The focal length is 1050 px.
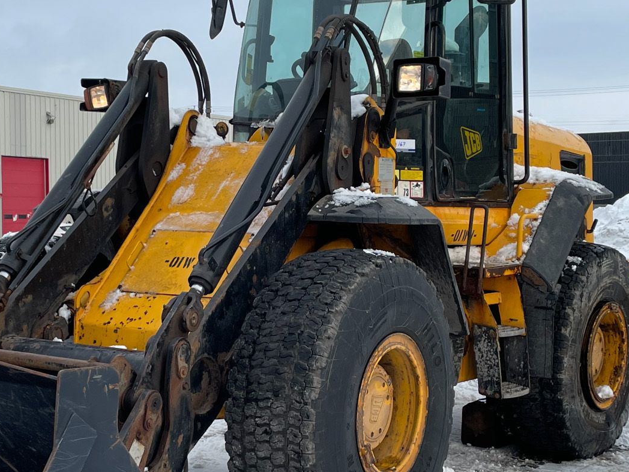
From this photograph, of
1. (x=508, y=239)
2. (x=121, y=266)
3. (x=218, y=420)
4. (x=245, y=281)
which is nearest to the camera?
(x=245, y=281)

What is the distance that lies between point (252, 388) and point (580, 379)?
293 centimetres

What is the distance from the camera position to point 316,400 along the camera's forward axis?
370 centimetres

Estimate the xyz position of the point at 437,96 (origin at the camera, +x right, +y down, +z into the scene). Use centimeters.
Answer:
(54, -61, 468)

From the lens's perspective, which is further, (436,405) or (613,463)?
(613,463)

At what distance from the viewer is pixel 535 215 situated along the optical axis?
592 centimetres

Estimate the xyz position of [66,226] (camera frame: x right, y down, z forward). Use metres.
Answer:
(-1.20, -0.05, 5.01)

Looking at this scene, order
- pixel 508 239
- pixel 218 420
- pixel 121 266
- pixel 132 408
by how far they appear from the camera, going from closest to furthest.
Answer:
pixel 132 408
pixel 121 266
pixel 508 239
pixel 218 420

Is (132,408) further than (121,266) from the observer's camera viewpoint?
No

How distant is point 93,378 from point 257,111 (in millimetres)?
2725

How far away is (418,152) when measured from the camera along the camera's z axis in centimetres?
533

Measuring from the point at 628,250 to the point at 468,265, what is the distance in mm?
20439

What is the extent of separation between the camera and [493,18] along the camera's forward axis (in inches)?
235

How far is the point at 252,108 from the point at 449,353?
5.86 feet

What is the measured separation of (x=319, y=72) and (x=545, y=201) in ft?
6.60

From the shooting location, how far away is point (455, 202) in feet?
18.2

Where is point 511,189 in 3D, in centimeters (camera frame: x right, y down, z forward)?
(110, -26, 600)

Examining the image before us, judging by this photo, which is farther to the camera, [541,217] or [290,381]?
[541,217]

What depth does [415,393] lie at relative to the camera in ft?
14.4

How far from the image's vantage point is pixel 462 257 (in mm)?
5499

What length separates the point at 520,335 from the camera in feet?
19.0

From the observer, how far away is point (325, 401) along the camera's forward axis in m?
3.74

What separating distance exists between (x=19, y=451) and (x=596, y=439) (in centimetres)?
380
